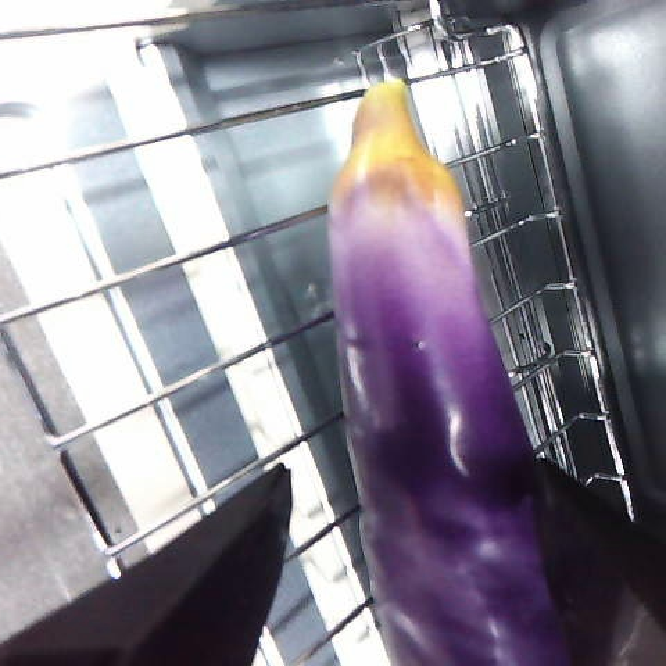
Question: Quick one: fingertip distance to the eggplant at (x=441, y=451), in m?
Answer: About 0.013 m.

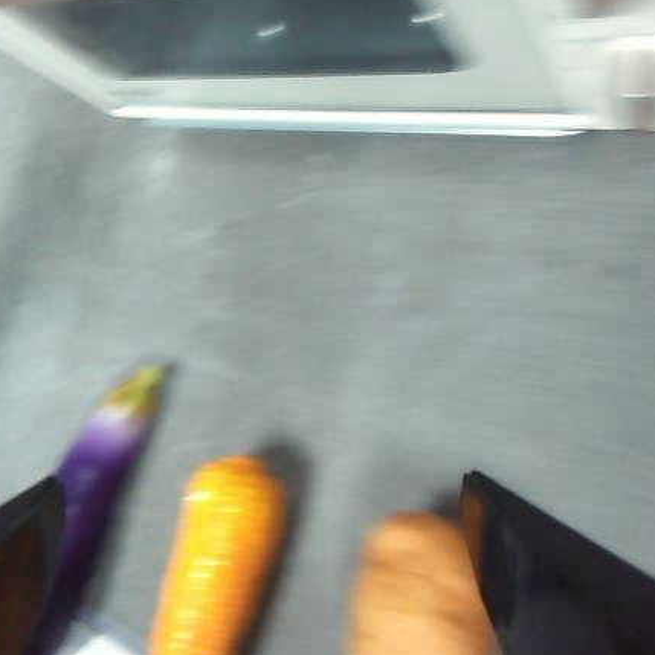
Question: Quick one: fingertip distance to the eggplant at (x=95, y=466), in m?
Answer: About 0.304 m.

